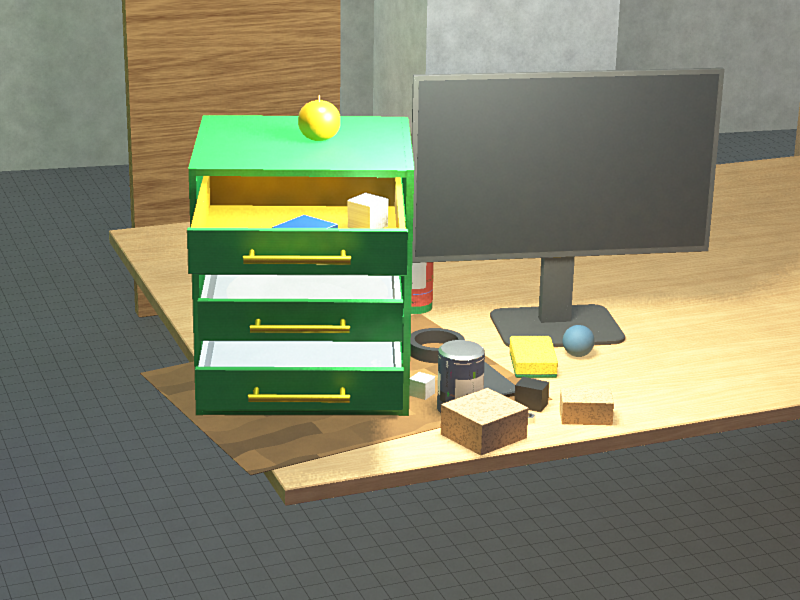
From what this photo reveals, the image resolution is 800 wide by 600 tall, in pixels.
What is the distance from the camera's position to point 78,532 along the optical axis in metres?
3.840

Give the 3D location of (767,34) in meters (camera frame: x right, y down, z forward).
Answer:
(1.409, -1.018, 6.697)

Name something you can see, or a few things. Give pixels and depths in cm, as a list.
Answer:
- can (459,370): 275.5 cm
- box (484,421): 266.8 cm

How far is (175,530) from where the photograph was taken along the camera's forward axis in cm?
385.6

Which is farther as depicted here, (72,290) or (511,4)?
(72,290)

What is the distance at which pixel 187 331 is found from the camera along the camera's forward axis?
3107 millimetres

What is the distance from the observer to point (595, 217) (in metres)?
3.074

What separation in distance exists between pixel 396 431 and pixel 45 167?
12.382 feet

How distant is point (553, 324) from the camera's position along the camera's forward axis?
3.140 m

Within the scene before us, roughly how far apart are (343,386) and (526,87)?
0.686 m

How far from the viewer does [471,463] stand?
2671 mm

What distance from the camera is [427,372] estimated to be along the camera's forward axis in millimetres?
2958

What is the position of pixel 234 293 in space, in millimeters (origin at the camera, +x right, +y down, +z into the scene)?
(-262, -10, 2766)

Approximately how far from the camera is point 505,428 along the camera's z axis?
2.695m

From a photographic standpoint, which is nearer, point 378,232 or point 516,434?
point 378,232

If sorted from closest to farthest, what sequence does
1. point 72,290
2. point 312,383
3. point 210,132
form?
point 312,383
point 210,132
point 72,290

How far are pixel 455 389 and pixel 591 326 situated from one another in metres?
0.457

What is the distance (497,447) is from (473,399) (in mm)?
91
